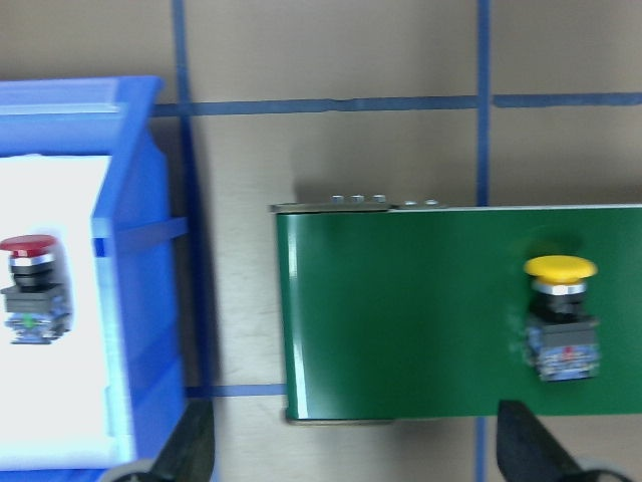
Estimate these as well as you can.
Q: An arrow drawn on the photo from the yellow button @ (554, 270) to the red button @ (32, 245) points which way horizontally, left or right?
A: Left
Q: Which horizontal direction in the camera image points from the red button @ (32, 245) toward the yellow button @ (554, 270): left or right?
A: Right
